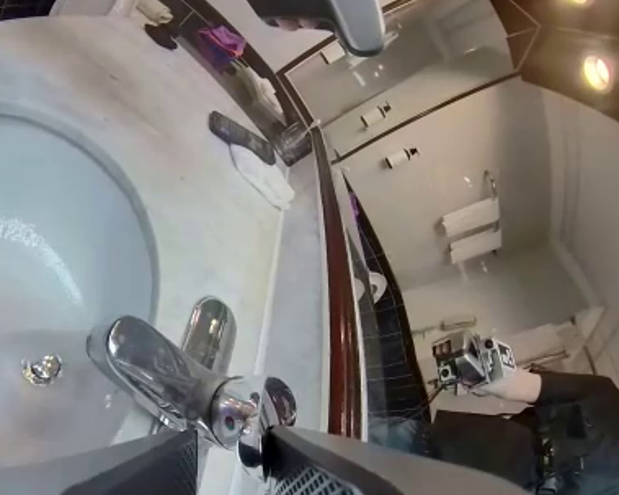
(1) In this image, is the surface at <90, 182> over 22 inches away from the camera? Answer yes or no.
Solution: no
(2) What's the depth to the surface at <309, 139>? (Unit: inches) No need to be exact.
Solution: approx. 34 inches
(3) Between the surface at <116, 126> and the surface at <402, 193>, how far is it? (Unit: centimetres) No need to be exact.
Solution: approx. 148 centimetres
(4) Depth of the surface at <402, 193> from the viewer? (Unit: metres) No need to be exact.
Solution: approx. 1.50 metres
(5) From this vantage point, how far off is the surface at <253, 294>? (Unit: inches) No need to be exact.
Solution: approx. 14 inches
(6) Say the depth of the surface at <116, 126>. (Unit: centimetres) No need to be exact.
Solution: approx. 25 centimetres
